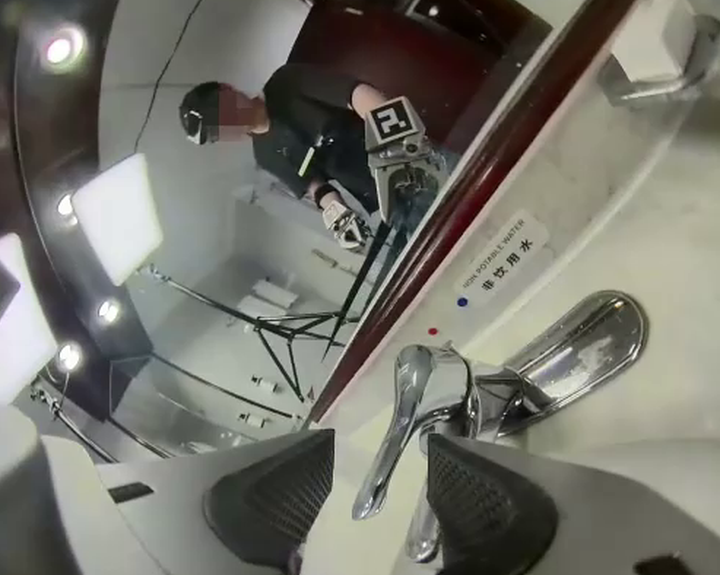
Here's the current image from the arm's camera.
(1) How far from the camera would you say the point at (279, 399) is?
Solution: About 1224 millimeters
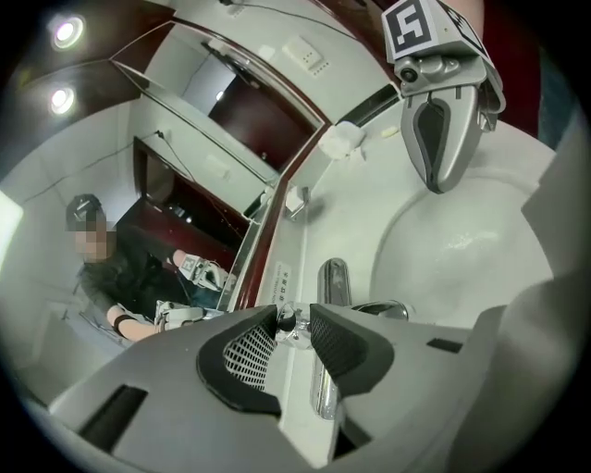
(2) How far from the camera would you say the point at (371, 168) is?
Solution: About 346 millimeters
